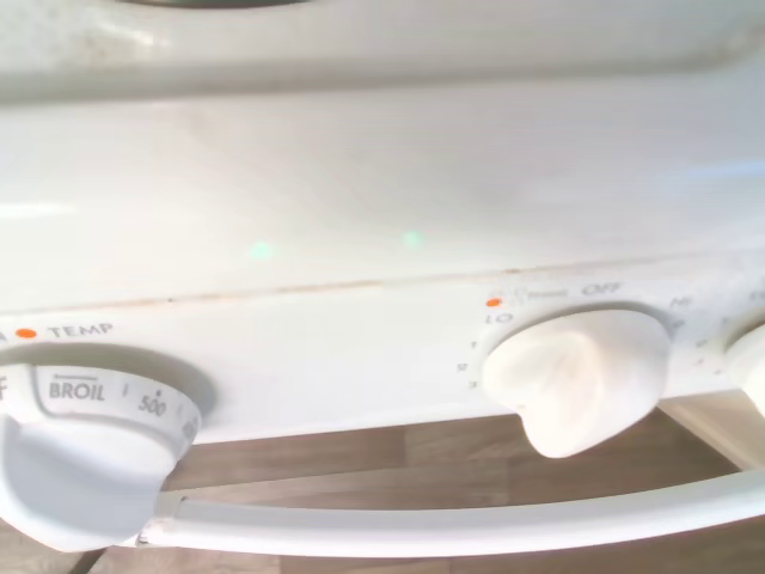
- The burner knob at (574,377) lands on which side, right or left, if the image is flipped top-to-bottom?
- right
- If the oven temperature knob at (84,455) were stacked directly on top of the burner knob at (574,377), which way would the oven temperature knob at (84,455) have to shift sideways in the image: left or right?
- right
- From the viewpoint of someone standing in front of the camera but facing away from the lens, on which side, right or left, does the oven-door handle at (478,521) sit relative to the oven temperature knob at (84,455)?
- right
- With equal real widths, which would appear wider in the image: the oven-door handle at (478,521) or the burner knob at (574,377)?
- the burner knob
